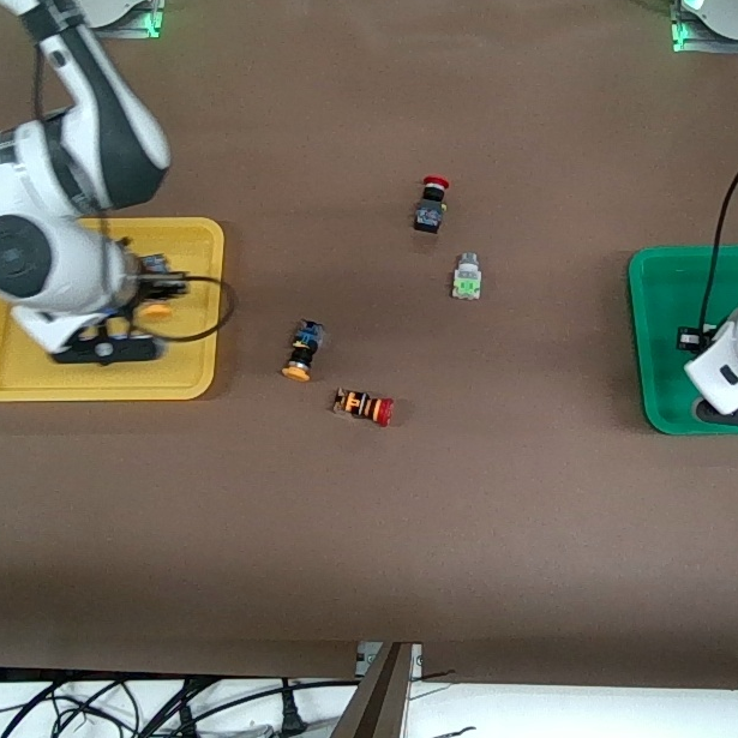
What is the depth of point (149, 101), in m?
1.219
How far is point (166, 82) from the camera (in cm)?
122.7
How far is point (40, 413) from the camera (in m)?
1.058
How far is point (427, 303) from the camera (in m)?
1.111
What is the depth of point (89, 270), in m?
0.713
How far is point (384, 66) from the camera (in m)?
1.224
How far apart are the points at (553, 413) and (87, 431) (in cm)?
62.9
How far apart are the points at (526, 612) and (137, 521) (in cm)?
51.1
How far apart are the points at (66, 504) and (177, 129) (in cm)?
56.7
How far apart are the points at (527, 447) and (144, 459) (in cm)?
51.0
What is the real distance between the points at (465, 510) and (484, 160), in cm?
51.6
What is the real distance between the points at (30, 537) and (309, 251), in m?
0.525
